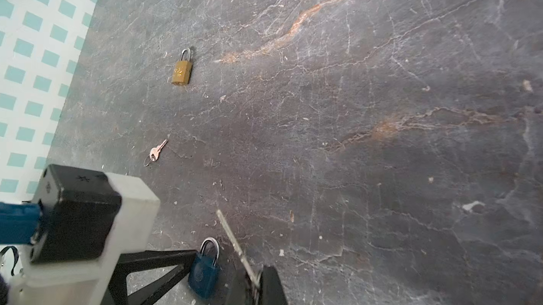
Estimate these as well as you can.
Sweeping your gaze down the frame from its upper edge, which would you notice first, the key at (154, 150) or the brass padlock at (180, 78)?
the brass padlock

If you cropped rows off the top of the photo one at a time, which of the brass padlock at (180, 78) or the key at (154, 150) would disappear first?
the brass padlock

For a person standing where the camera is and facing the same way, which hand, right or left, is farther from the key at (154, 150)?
right

